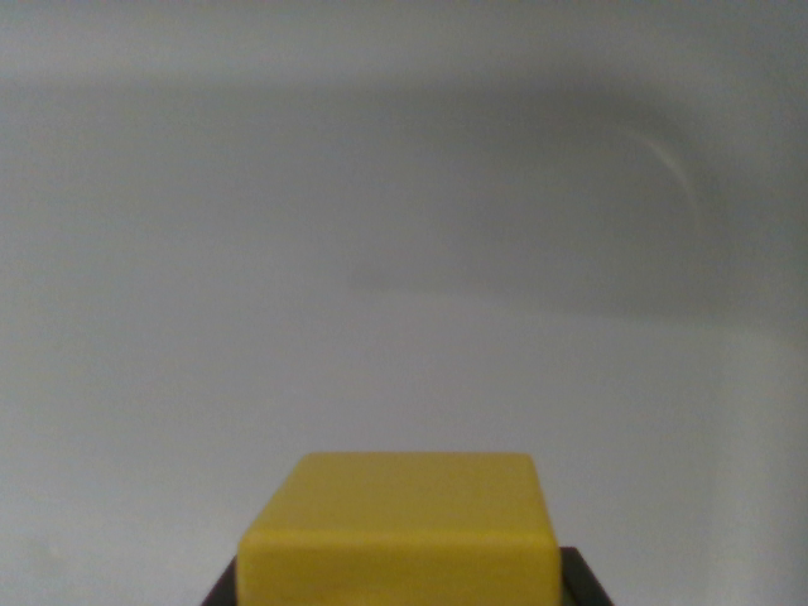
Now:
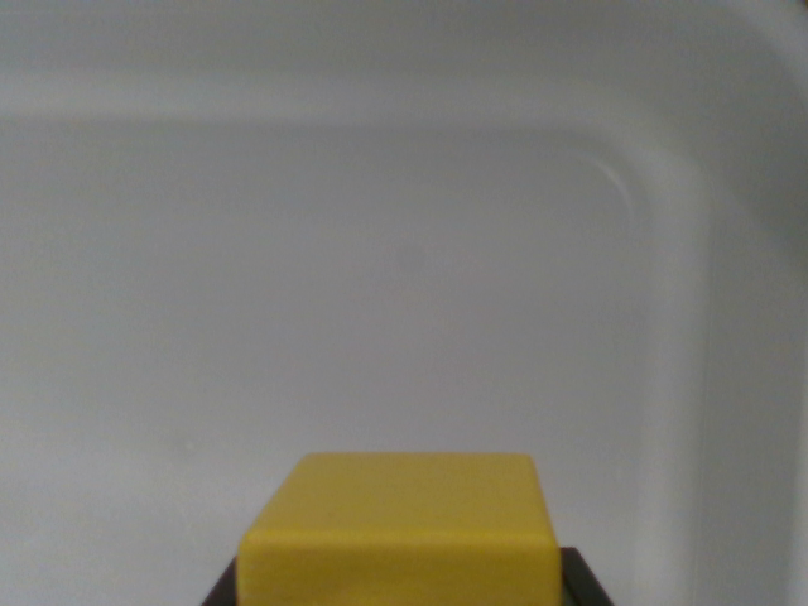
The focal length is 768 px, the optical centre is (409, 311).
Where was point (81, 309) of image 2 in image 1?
out of view
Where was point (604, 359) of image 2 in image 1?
[655, 427]
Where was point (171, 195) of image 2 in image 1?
[15, 178]
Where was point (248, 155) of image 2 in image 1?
[125, 120]
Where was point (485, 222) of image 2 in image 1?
[476, 220]
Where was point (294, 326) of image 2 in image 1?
[195, 372]
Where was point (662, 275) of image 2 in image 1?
[746, 302]
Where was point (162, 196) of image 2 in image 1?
[2, 180]
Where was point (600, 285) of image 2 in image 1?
[650, 316]
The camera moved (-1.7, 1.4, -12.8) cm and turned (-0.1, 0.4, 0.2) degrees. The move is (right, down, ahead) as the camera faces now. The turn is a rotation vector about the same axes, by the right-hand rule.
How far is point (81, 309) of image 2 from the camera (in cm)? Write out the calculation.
Match in image 1: out of view, so can't triangulate
Estimated depth: about 41.4 cm
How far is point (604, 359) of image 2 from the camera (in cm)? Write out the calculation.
Match in image 1: (655, 427)
Lens distortion: small
With the camera's turn undone = (655, 427) rotated by (0.1, -0.4, -0.2) degrees = (649, 425)
Shift in y = 425 - 359 = 66 px
Pixels from centre = 425 - 311 = 114 px
Depth = (focal length * move down - pixels from centre * move ahead) / shift = (768 * 1.4 - 114 * (-12.8)) / 66 = (1075.2 - (-1459.2)) / 66 = 2534.4 / 66 = 38.4 cm
